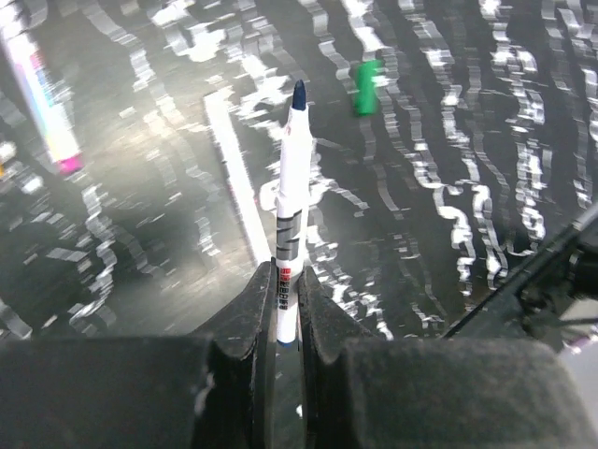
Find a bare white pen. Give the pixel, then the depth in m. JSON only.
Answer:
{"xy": [238, 178], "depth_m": 0.254}

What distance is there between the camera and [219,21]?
9.68 inches

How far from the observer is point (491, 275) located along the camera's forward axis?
1.242 ft

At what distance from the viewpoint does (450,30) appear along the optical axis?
0.33 metres

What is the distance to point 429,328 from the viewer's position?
34.8 centimetres

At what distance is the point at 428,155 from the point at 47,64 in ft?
0.96

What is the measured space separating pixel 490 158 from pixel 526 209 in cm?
8.0

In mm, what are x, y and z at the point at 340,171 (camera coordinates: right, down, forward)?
(39, -44, 294)

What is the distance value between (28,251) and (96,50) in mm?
126

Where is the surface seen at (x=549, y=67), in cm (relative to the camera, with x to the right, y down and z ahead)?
(27.9, -17.2, 39.2)

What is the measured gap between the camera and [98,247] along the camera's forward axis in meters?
0.23

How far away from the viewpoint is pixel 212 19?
244 millimetres

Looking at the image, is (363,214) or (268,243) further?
(363,214)

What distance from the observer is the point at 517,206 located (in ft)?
1.27

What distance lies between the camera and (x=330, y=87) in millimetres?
285

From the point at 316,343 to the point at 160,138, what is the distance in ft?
0.67

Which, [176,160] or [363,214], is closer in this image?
[176,160]

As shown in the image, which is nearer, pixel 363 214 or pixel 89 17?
pixel 89 17

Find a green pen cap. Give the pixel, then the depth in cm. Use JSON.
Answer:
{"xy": [367, 87], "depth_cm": 28.7}
